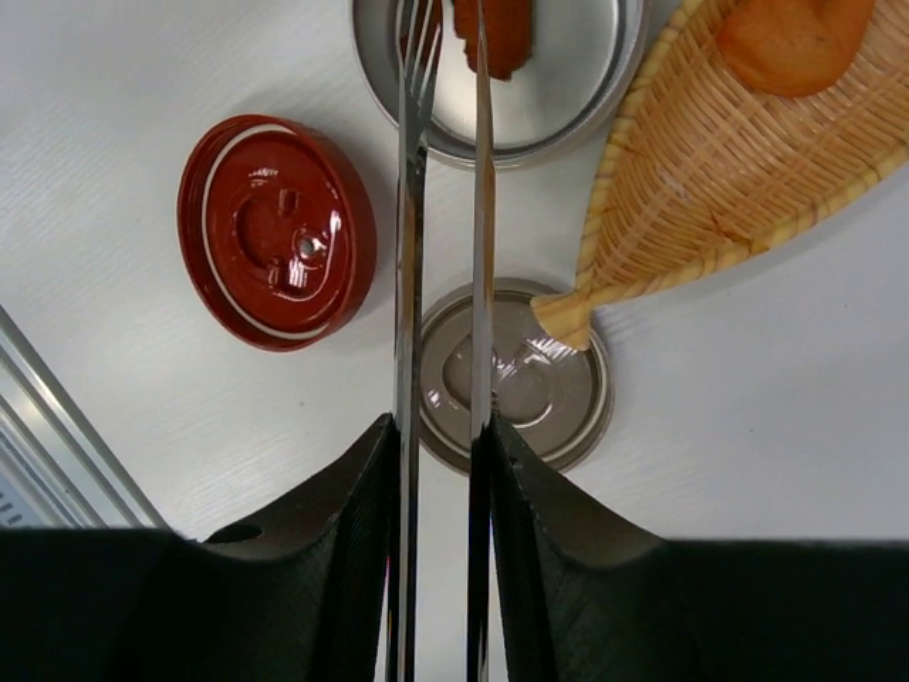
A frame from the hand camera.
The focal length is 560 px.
(1) Is the fingertip distance to the silver tin at (x=570, y=88) shorter than 280 millimetres?
Solution: Yes
(2) What about the red lid at (x=276, y=223), within 100 millimetres of the jaw tips?
Solution: No
(3) the grey lid at (x=554, y=390) less than 260 millimetres from the end effector fingertips
Solution: Yes
(4) You're trying to reach the woven leaf-shaped dish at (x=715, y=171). Move left or right?
Solution: Easy: right.
(5) Camera-to-woven leaf-shaped dish range? Report lengths in millimetres.
Solution: The camera is 250 millimetres from the woven leaf-shaped dish.
